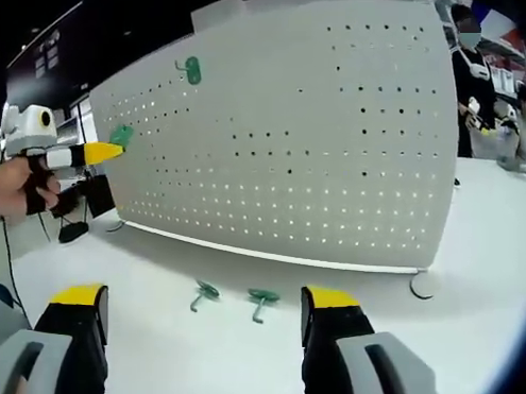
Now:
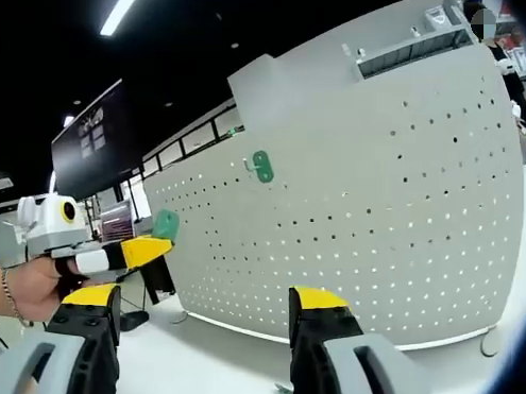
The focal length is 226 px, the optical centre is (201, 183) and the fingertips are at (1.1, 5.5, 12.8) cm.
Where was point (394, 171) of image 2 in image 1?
[331, 80]
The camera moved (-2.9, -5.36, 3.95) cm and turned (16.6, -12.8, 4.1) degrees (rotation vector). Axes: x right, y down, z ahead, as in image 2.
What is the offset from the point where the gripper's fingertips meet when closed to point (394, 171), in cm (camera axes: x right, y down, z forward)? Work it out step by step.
Same point in image 1: (331, 80)
Lens distortion: too large to triangulate
Estimated depth ≈ 17.7 cm
Right of the camera ≈ 21.0 cm
Down from the camera ≈ -1.3 cm
Offset = (right, down, depth) - fingertips = (21.0, -1.3, 17.7) - (1.1, 5.5, 12.8) = (19.9, -6.8, 4.9) cm
Between the fingers? no
